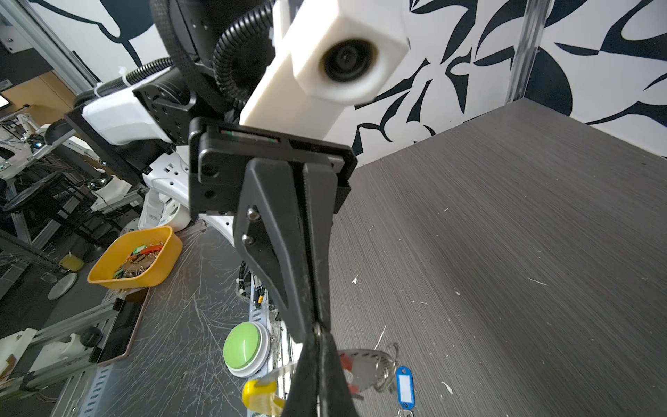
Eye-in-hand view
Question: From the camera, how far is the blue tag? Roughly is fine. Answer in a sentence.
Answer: The camera is 13 inches from the blue tag.

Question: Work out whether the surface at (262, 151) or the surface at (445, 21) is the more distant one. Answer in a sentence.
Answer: It would be the surface at (445, 21).

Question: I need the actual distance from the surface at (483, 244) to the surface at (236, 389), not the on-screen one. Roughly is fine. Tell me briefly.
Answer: Best guess: 20 inches.

